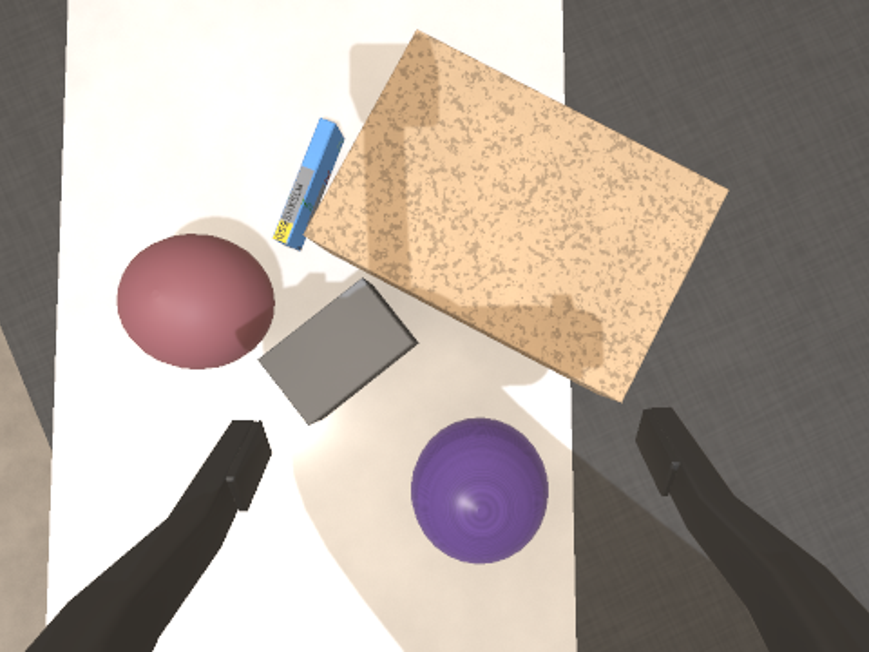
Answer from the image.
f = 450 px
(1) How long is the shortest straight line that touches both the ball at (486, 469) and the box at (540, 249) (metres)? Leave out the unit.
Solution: 0.035
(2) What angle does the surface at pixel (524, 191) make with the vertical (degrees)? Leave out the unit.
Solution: 90
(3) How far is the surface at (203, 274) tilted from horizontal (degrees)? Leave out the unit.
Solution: 35
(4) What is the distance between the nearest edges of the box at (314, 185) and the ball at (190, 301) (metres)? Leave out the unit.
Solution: 0.014
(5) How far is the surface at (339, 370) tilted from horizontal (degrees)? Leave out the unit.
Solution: 0
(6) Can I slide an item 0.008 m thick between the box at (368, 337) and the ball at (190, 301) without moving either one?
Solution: no
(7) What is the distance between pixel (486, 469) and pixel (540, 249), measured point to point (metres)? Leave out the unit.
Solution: 0.105
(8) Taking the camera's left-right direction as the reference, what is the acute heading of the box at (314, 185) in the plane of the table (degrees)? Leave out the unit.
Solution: 70
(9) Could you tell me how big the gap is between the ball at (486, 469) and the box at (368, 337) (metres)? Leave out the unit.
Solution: 0.043
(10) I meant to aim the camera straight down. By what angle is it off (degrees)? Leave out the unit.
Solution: 5
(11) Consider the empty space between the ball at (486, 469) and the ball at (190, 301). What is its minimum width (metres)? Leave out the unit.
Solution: 0.099
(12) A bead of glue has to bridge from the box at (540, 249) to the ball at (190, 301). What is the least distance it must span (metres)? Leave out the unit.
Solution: 0.028
